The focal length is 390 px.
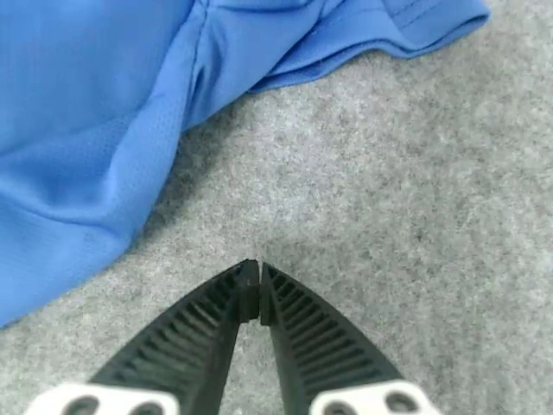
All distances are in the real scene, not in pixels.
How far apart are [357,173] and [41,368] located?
13.0cm

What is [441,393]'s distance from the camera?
138 millimetres

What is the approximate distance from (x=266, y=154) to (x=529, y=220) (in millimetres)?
100

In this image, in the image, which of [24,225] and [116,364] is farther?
[24,225]

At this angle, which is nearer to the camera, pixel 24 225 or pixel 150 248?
pixel 24 225

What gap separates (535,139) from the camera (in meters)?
0.148

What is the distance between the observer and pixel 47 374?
0.440 ft

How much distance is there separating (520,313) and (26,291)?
169 mm

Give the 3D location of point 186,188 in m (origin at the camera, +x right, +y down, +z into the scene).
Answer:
(-0.036, -0.007, 0.142)

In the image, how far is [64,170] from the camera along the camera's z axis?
12.3cm

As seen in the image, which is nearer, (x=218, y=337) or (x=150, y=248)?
(x=218, y=337)

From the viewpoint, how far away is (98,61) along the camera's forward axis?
0.129 meters

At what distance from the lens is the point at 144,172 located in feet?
0.395

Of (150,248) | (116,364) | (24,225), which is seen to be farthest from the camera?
(150,248)

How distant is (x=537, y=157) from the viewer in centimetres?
14.8

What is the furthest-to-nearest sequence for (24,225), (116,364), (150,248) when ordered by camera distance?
(150,248), (24,225), (116,364)

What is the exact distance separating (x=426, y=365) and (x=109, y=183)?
123 mm

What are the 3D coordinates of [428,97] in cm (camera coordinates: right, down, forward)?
(5.4, -4.2, 14.8)

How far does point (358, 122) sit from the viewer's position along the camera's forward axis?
5.77 inches

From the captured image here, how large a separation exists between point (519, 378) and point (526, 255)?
1.72 inches

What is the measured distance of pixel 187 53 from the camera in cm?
12.8

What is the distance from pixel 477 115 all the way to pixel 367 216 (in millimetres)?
57

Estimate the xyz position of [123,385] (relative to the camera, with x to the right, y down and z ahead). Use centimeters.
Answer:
(-3.2, 3.5, 7.7)
